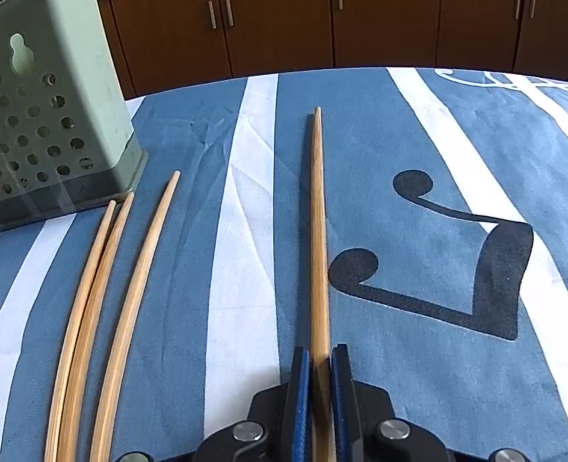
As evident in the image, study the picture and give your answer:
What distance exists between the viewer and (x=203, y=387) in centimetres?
12.6

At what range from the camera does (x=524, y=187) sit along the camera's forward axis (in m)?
0.18

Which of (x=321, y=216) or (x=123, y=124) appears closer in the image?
(x=321, y=216)

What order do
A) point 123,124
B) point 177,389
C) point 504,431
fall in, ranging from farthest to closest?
point 123,124 → point 177,389 → point 504,431

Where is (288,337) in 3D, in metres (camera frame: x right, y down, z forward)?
(0.001, 0.040, 0.137)

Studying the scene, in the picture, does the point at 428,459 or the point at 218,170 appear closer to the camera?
the point at 428,459

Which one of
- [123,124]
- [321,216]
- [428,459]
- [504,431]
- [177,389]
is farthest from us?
[123,124]

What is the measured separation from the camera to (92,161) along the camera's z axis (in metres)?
0.20

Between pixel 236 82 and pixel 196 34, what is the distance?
3.429ft

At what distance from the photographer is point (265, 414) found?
0.09 meters

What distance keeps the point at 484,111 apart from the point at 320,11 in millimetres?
1124

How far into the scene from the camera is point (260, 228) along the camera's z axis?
182 mm

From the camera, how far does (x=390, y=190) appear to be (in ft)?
0.63

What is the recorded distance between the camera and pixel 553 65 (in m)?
1.26

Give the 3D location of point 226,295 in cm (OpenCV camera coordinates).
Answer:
(-2.5, 2.7, 15.5)

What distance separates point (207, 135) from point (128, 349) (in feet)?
0.54

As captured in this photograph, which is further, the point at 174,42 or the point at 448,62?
the point at 448,62

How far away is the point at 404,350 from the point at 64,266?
0.587 feet

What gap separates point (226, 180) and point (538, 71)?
5.711 ft

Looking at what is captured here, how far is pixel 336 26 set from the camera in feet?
3.91

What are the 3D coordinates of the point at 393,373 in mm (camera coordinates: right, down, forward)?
(38, 50, 120)

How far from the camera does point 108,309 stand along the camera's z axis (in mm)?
157

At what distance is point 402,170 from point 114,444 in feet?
0.65
